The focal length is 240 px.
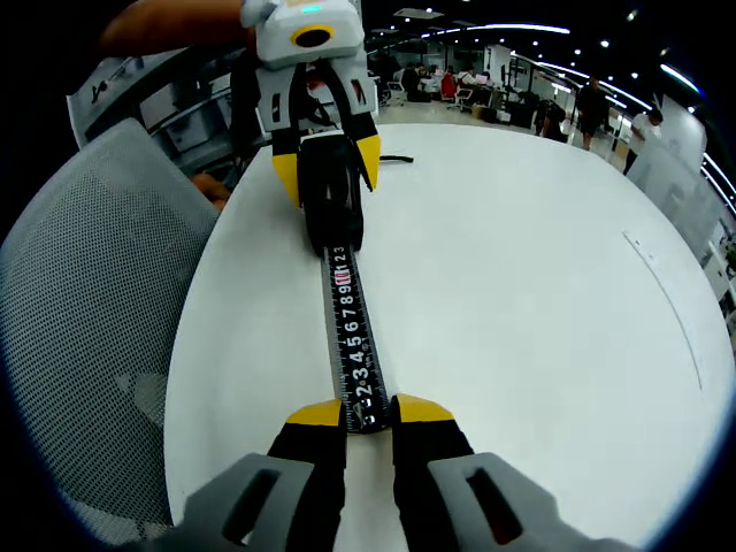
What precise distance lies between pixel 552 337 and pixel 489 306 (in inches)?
2.25

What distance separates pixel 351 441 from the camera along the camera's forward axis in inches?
4.31

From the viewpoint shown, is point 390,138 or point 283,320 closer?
point 283,320

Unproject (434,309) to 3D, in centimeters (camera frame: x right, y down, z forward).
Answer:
(4.3, 1.7, 16.2)

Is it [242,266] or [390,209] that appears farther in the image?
[390,209]

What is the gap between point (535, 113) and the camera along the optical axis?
306.9 centimetres

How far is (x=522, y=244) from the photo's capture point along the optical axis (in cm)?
20.1

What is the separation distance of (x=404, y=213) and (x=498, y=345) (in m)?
0.154

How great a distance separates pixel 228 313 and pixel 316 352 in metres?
0.084

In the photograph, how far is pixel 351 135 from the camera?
0.171m

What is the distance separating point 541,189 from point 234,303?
1.344 ft

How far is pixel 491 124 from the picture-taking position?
3.111 m

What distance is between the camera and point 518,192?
266 millimetres

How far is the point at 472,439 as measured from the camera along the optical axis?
0.349 feet

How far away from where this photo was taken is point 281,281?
18.6 centimetres

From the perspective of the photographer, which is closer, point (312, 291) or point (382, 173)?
point (312, 291)

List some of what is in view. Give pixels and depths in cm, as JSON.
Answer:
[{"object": "blade", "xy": [351, 340], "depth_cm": 13.6}, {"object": "case", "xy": [331, 190], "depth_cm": 16.4}]

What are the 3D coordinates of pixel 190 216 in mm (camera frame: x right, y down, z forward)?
(-225, -84, 231)
